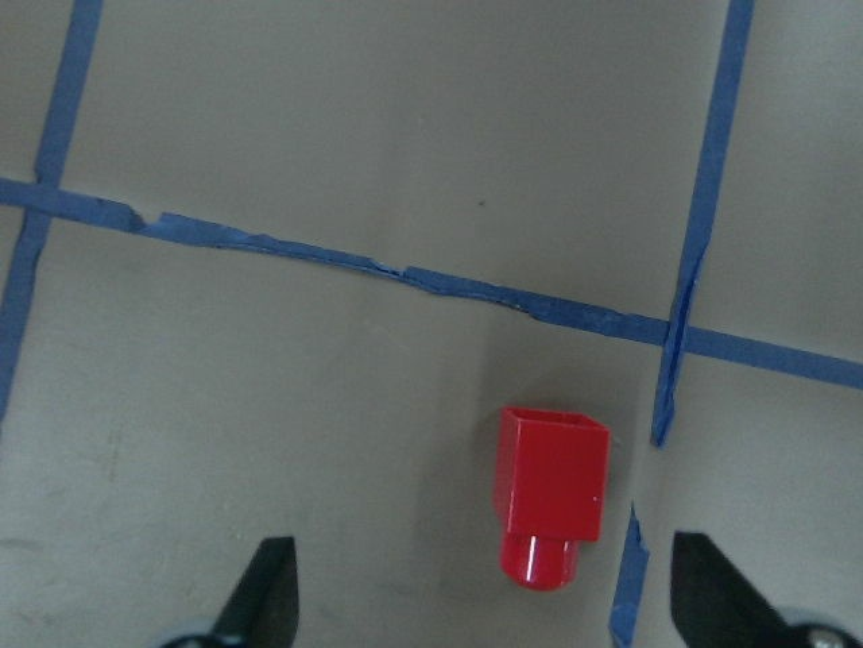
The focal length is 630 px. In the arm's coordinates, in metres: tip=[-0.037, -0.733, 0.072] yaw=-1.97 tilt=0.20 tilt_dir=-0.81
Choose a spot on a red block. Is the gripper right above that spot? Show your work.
Red block: pixel (553, 452)
Spot straight below the gripper: (451, 494)
Error right in the image ≈ 0.030 m
Error up in the image ≈ 0.019 m
Image right, in the arm's axes = (cos(yaw), sin(yaw)) = (cos(-1.97), sin(-1.97)) = (-0.389, -0.921)
Image up, in the arm's axes = (-sin(yaw), cos(yaw)) = (0.921, -0.389)
Move = error right × image right + error up × image up = 0.030 × (-0.389, -0.921) + 0.019 × (0.921, -0.389) = (0.006, -0.035) m
Goal = tip + move = (-0.037, -0.733) + (0.006, -0.035) = (-0.031, -0.768) m
Length of the move = √(0.006² + (-0.035)²) = 0.036 m
Lined up (within 0.02 m)? 0.036 ≥ 0.02, so no
